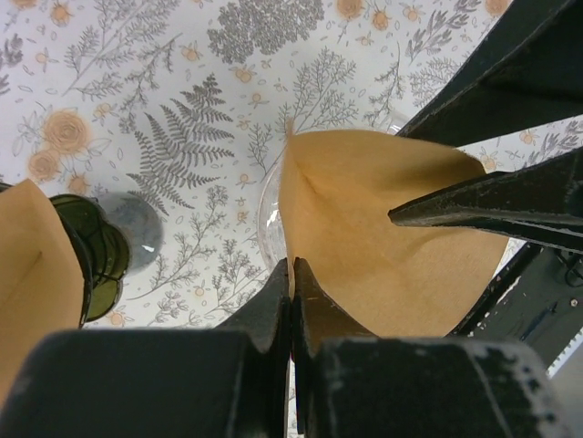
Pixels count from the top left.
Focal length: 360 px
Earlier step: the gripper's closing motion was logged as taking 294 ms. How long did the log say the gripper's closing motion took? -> The log said it took 294 ms.
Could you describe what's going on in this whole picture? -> A dark gripper reaches over a surface covered with a floral and fern pattern, close to a curved tan sheet. Another tan piece sits at the left edge beside something dark and greenish, and there is a clear, round-edged item partly hidden behind the sheet in the middle.
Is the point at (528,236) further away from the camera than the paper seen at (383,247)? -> No.
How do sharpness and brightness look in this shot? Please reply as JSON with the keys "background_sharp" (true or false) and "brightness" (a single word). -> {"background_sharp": true, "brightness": "bright"}
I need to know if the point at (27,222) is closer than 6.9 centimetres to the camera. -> No.
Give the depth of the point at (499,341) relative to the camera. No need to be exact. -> 3 centimetres.
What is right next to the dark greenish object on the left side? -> A tan, paper-like piece is right next to it, at the left edge of the photo.
